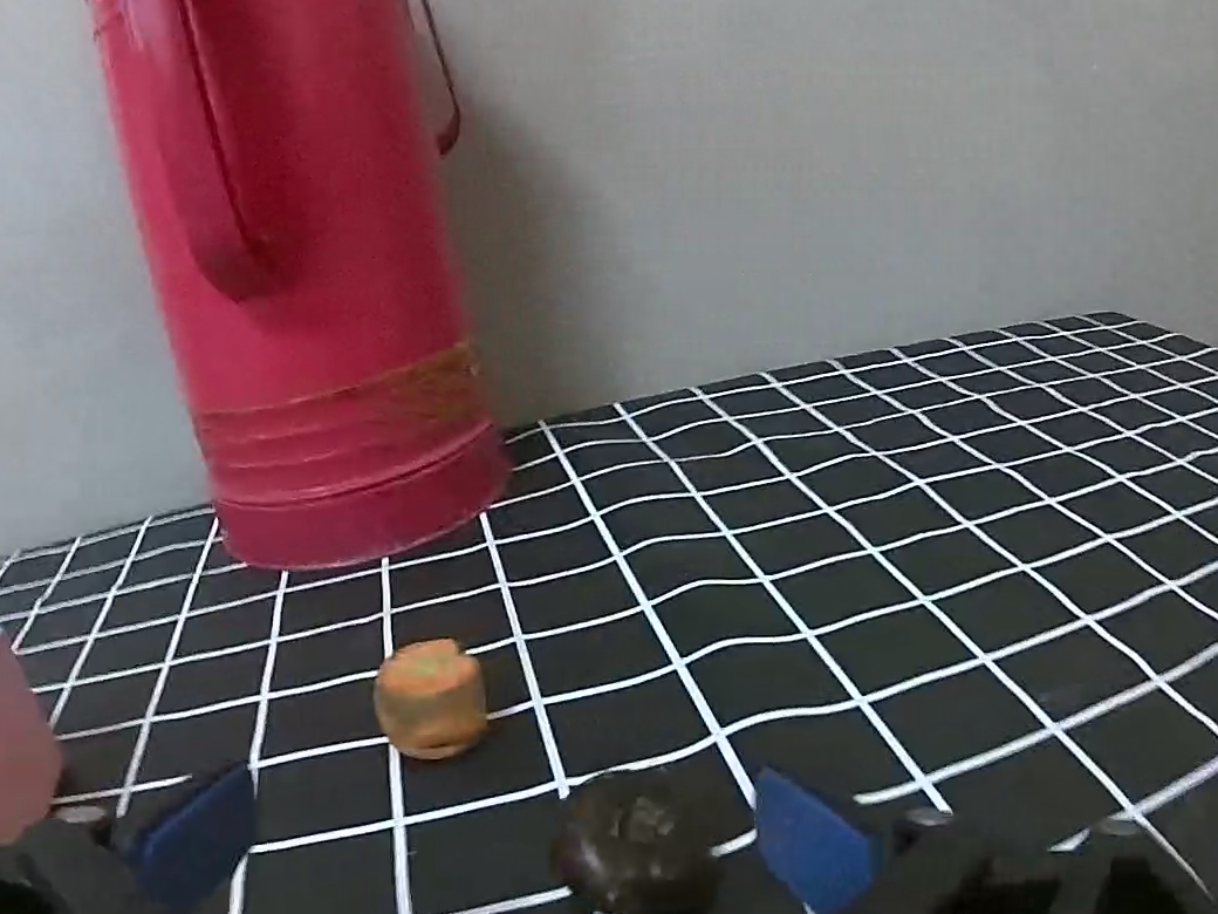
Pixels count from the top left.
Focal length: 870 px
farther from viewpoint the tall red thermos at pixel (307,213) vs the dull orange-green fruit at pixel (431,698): tall red thermos
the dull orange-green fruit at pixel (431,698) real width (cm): 3.3
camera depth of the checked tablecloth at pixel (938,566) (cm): 29.1
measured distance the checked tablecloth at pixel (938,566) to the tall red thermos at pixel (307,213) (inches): 10.7
